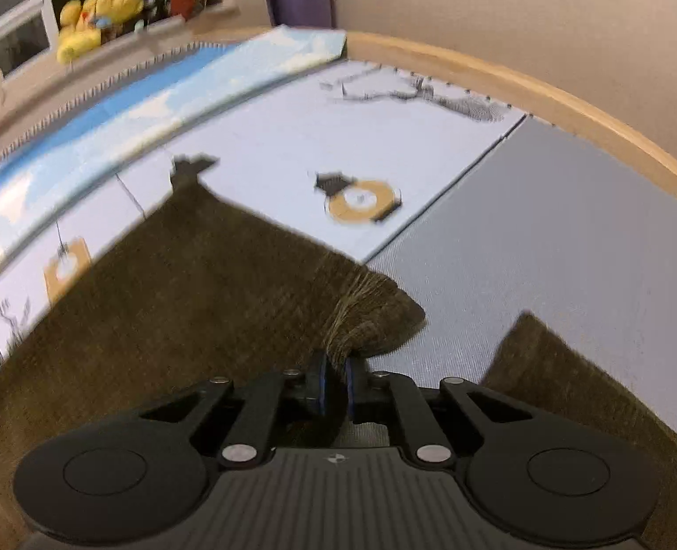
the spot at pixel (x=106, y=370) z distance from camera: 5.7 in
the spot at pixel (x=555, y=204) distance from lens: 9.6 in
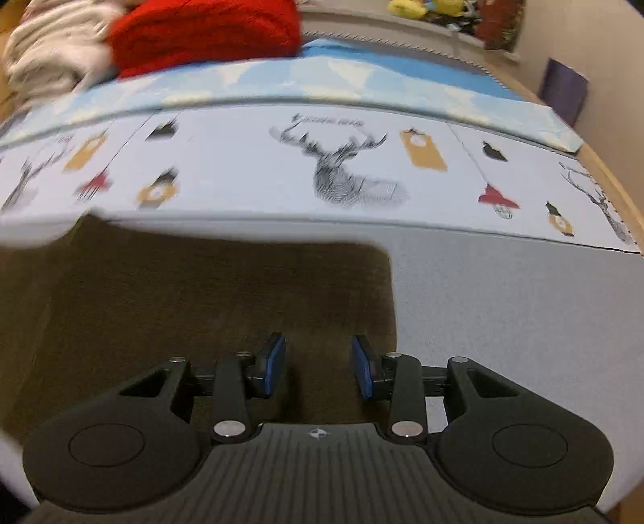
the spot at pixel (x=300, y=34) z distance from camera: 24.9 in
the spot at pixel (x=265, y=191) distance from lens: 13.5 in
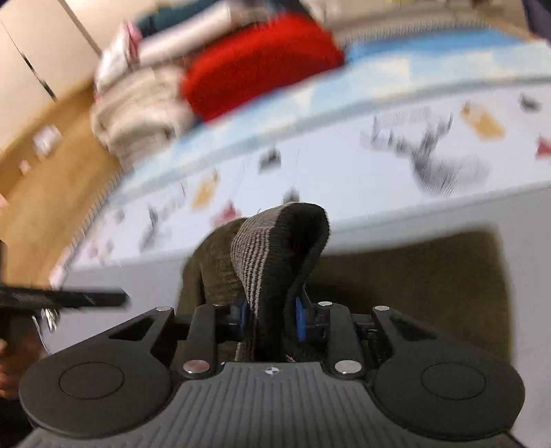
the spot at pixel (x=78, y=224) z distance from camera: 38.8 in
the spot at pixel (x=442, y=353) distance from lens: 2.2 in
